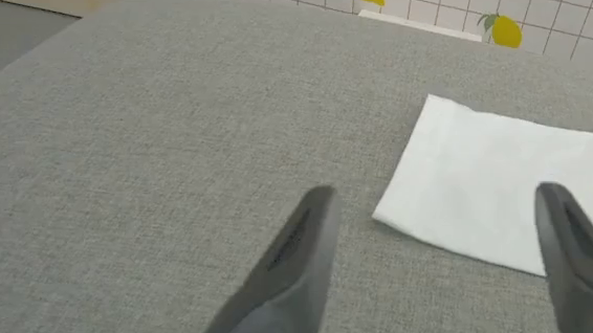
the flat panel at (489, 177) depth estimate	0.23 m
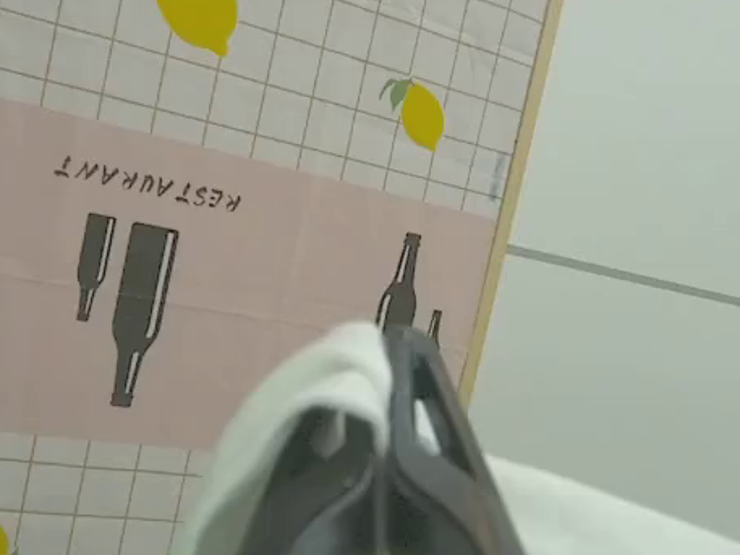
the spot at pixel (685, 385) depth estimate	1.16 m
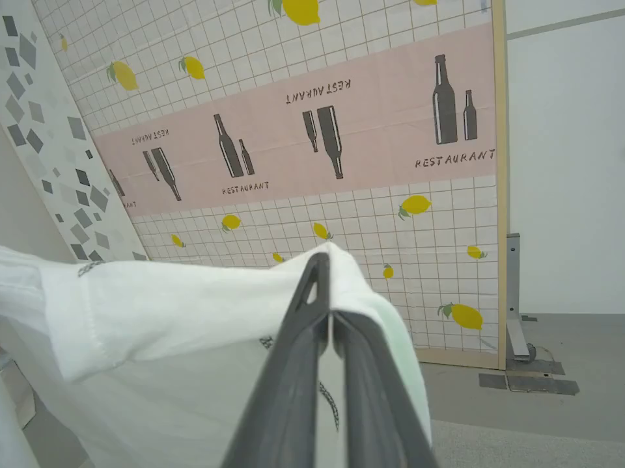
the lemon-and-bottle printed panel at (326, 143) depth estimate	0.83 m
